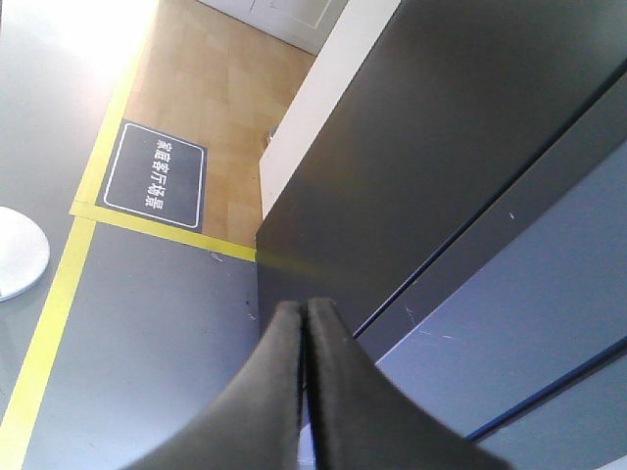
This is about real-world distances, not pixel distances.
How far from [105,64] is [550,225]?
1764 mm

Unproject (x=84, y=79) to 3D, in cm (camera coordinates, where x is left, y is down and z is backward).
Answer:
(78.7, -48.6, -175.7)

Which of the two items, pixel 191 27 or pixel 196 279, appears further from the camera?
pixel 191 27

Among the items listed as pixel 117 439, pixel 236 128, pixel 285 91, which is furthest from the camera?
pixel 285 91

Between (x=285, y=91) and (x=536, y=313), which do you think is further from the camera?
(x=285, y=91)

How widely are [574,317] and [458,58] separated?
47.1cm

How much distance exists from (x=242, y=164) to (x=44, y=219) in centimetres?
75.4

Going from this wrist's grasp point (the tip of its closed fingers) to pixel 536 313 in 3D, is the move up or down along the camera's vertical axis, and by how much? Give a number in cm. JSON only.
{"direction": "down", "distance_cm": 10.1}

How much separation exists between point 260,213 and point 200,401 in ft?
2.339

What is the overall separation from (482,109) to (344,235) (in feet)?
1.289

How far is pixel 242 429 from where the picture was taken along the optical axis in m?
0.067

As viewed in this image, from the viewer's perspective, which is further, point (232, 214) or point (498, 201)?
point (232, 214)

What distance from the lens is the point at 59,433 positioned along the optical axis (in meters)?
0.945

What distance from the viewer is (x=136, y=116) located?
5.745 feet

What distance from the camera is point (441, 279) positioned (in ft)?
2.372

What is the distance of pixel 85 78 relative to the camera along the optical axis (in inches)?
69.50

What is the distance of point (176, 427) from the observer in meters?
1.056

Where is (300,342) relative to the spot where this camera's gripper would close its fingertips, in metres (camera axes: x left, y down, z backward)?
(0.001, -0.004, 0.021)

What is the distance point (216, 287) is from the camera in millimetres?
1365

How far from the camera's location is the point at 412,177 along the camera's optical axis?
0.852 m

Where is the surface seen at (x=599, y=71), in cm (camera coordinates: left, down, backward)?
(-35.2, -16.8, -57.5)

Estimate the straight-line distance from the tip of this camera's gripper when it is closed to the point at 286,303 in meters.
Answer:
0.019

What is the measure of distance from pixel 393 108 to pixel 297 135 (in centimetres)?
64.4

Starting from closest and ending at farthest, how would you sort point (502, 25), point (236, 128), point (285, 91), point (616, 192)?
1. point (616, 192)
2. point (502, 25)
3. point (236, 128)
4. point (285, 91)

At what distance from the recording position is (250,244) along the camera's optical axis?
1.550 metres

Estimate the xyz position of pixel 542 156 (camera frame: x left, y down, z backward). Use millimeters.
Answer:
(-306, -73, -618)

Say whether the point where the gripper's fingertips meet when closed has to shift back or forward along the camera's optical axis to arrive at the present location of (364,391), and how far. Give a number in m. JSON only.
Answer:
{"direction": "back", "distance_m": 0.043}
